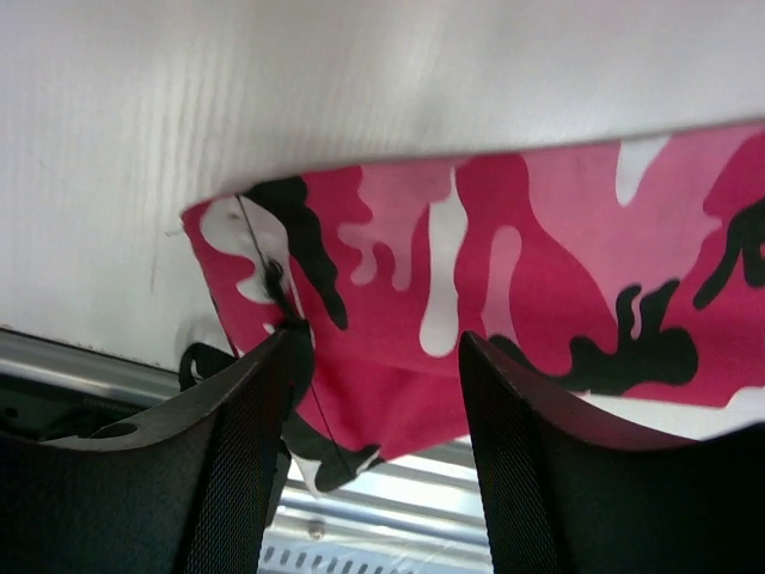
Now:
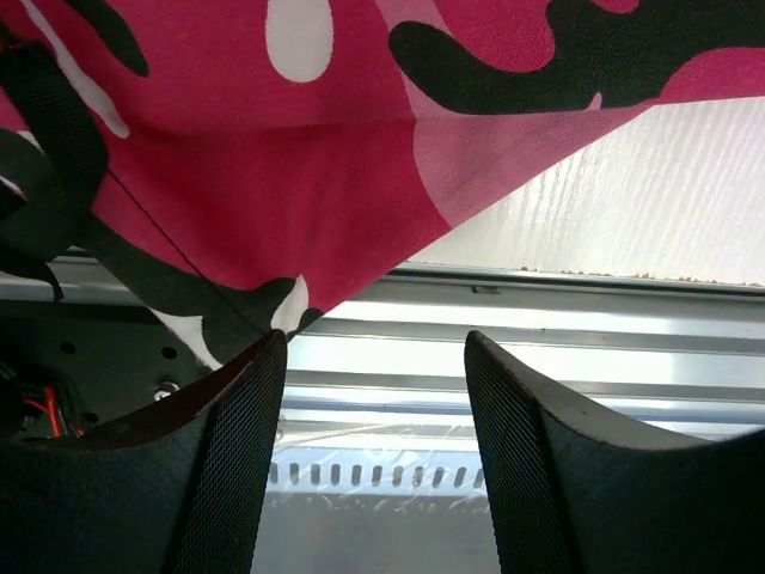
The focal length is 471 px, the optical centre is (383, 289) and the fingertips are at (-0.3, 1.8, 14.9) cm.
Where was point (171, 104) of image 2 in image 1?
[350, 346]
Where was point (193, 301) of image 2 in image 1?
[320, 453]
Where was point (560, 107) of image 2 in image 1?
[571, 390]
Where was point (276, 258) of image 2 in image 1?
[374, 433]
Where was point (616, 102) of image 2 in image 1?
[600, 394]
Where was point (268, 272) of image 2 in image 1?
[368, 440]
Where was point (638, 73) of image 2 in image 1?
[615, 385]
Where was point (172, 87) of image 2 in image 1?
[356, 339]
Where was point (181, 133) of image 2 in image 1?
[348, 360]
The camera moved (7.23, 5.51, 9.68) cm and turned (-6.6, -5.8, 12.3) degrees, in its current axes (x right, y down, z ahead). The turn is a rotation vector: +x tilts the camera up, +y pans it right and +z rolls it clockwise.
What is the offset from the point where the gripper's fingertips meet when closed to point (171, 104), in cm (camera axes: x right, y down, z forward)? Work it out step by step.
Same point in image 1: (350, 346)
Lens distortion: small
With the camera's turn undone = (350, 346) rotated by (6.6, 5.8, -12.3) degrees = (405, 292)
Parallax in x = 405 - 171 = 234 px
Pixels from centre = 405 - 383 = 22 px
Depth = (focal length * move right - pixels from centre * move ahead) / parallax = (471 * 7.23 - 22 * 9.68) / 234 = (3405.33 - 212.96) / 234 = 3192.37 / 234 = 13.6 cm
Right of the camera = (x - centre x) * depth / focal length = (171 - 383) * 13.6 / 471 = -6.1 cm
Down from the camera = (y - centre y) * depth / focal length = (104 - 289) * 13.6 / 471 = -5.3 cm
Offset = (right, down, depth) - fingertips = (-6.1, -5.3, 13.6) - (-0.3, 1.8, 14.9) = (-5.8, -7.1, -1.3) cm
Between the fingers? no
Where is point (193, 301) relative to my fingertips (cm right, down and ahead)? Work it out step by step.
Same point in image 1: (320, 453)
Lens distortion: small
With the camera's turn undone = (320, 453) rotated by (6.6, 5.8, -12.3) degrees = (398, 398)
Parallax in x = 398 - 193 = 205 px
Pixels from centre = 398 - 383 = 15 px
Depth = (focal length * move right - pixels from centre * move ahead) / parallax = (471 * 7.23 - 15 * 9.68) / 205 = (3405.33 - 145.2) / 205 = 3260.13 / 205 = 15.9 cm
Right of the camera = (x - centre x) * depth / focal length = (193 - 383) * 15.9 / 471 = -6.4 cm
Down from the camera = (y - centre y) * depth / focal length = (301 - 289) * 15.9 / 471 = 0.4 cm
Offset = (right, down, depth) - fingertips = (-6.4, 0.4, 15.9) - (-0.3, 1.8, 14.9) = (-6.1, -1.4, 1.0) cm
Between the fingers? no
